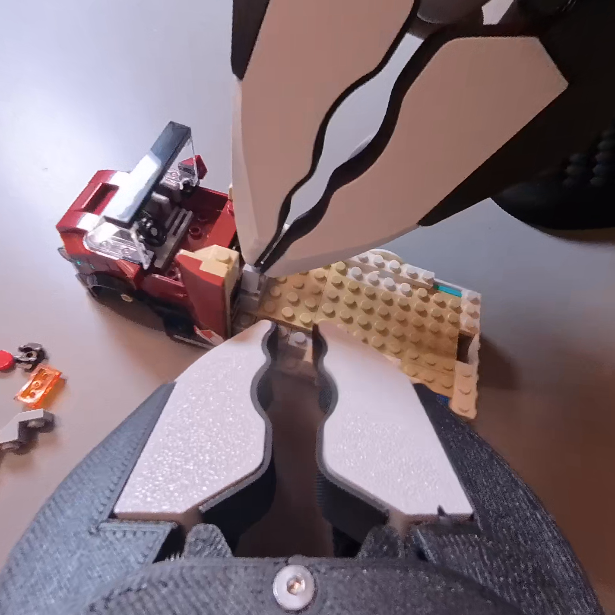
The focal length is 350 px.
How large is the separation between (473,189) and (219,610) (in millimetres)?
105

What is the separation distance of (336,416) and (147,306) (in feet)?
0.38

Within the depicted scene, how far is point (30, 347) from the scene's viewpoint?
0.14m

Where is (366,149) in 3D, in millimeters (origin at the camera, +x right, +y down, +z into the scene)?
(17, -43, 106)

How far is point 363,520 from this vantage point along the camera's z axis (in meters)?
0.06

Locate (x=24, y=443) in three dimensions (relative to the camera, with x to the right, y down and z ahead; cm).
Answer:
(-10.6, 5.2, 12.1)

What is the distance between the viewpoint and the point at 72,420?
0.422 ft

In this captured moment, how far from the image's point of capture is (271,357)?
11.9 centimetres

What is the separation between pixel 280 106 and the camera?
0.09 meters

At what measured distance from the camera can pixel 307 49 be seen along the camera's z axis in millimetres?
85

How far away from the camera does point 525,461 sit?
155mm

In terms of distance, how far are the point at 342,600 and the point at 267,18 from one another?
0.358 ft

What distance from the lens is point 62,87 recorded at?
221mm

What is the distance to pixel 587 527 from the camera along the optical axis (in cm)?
14.5

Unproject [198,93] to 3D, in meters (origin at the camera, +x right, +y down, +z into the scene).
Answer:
(-0.071, -0.135, 0.243)

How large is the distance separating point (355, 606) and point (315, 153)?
3.82 inches

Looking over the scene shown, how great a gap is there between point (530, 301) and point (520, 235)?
49 millimetres

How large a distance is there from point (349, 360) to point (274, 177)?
0.183 ft
